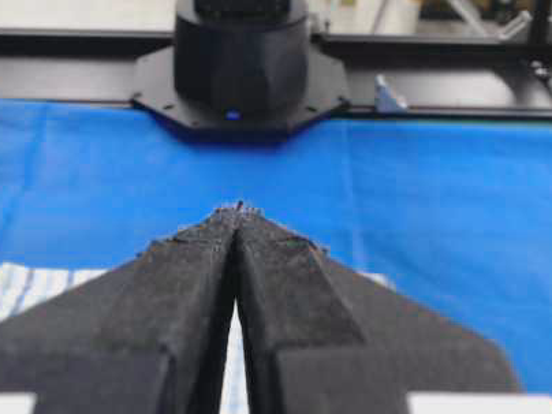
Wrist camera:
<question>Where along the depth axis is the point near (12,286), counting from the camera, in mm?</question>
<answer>136 mm</answer>
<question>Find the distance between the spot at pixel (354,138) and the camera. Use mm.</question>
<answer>755 mm</answer>
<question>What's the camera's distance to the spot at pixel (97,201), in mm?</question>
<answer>653 mm</answer>
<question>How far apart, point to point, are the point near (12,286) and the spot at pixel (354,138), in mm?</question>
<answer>632 mm</answer>
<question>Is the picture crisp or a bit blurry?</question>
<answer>A bit blurry.</answer>
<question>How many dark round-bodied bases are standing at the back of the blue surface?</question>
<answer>There is one dark base at the back.</answer>
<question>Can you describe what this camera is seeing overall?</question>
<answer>A dark gripper reaches in from the bottom of the view, over a surface covered in bright blue material. A striped, pale cloth-like item lies partly hidden behind the gripper. At the back, a dark robot-like base stands in front of a black horizontal rail.</answer>
